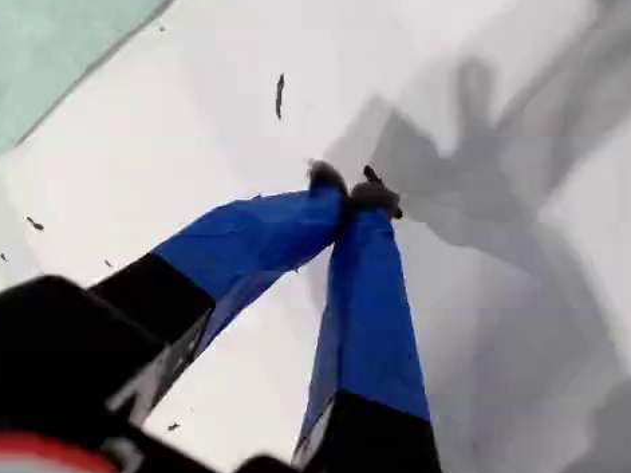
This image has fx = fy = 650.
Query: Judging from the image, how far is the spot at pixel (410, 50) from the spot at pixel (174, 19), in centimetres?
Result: 7.5 centimetres
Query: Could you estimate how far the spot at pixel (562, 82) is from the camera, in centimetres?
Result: 13.4 centimetres
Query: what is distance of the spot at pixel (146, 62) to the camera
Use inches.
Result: 7.9 inches
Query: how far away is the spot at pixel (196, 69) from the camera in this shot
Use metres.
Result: 0.189 metres
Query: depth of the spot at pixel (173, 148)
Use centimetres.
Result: 20.1 centimetres
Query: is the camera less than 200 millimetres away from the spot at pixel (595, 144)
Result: yes
